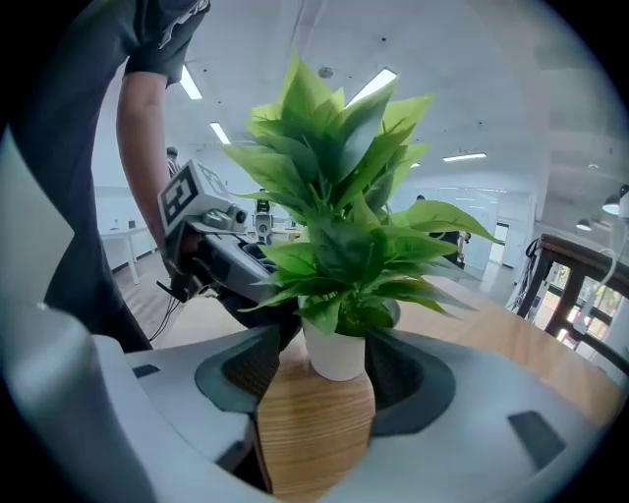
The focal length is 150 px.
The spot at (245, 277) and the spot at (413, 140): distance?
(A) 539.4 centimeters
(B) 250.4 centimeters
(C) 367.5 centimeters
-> A
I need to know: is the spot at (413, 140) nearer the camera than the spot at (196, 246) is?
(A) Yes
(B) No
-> B
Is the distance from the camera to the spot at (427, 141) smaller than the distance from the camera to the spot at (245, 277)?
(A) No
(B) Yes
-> A
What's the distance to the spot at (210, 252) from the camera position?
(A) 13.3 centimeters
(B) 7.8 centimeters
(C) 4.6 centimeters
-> A
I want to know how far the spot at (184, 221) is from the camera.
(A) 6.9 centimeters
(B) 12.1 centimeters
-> B
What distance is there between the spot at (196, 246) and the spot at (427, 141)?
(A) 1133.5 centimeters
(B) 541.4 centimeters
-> B
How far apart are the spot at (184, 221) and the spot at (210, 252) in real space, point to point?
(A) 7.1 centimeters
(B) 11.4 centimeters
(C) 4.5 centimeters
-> C
